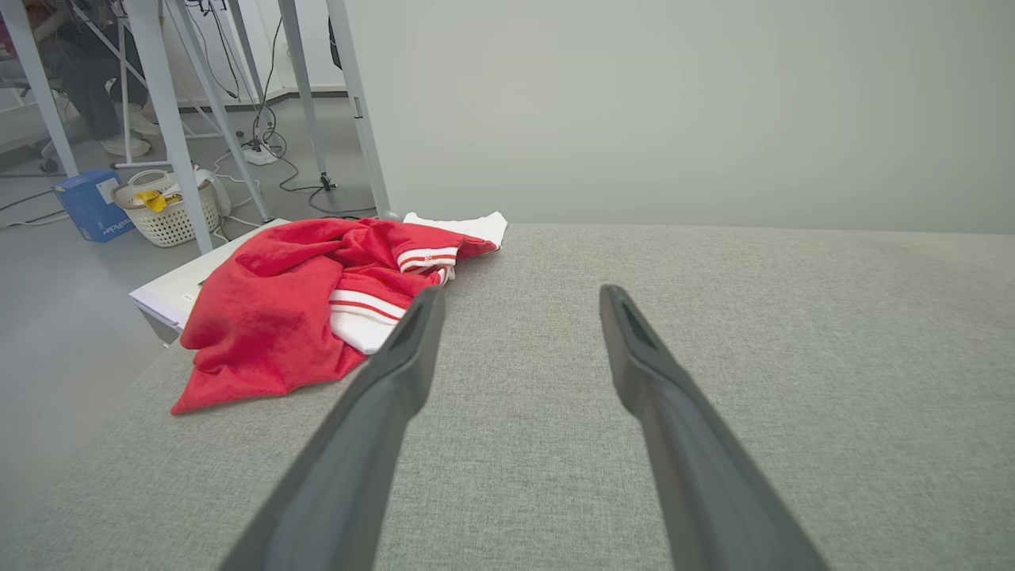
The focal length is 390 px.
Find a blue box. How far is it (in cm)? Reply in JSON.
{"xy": [100, 219], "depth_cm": 100.5}
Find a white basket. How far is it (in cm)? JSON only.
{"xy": [167, 228], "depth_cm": 97.6}
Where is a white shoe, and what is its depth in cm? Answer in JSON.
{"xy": [111, 143], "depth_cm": 153.6}
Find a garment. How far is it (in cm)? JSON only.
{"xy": [322, 272], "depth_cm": 28.4}
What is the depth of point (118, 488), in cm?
20.5
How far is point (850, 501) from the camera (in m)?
0.186
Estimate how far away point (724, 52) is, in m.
0.489
